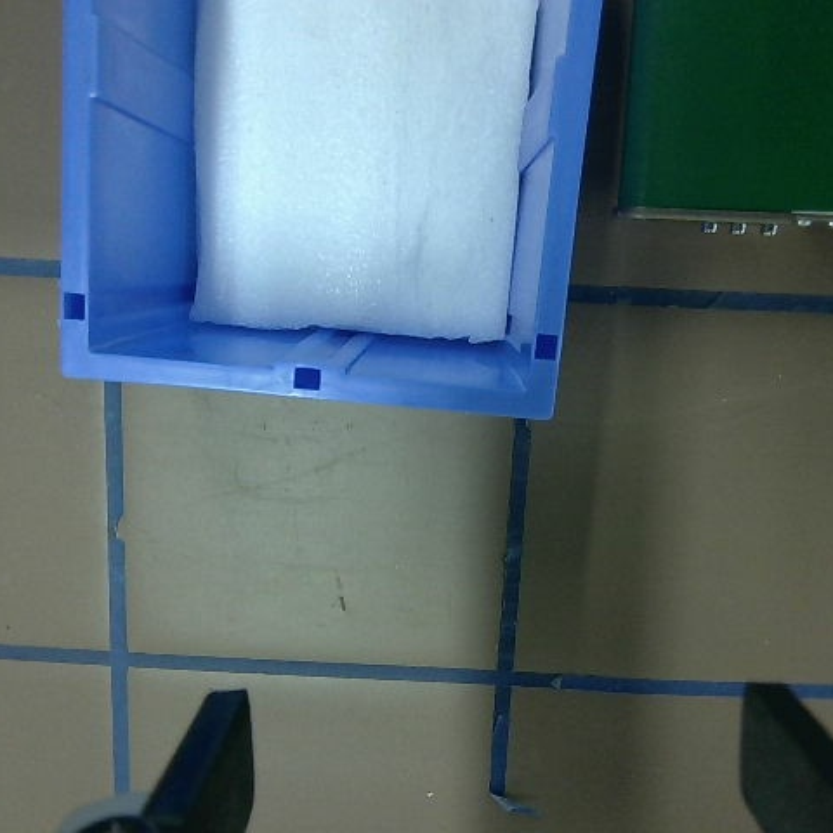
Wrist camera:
In the direction the gripper is pointing, how far off is the white foam? Give it in cm. 26.5
how much do we shift the wrist sideways to center the fingers on the white foam
Give it in cm. 4.9 to the left
From the gripper's perspective, how far above or below its aim is the white foam? Give it in cm. 17.8 up
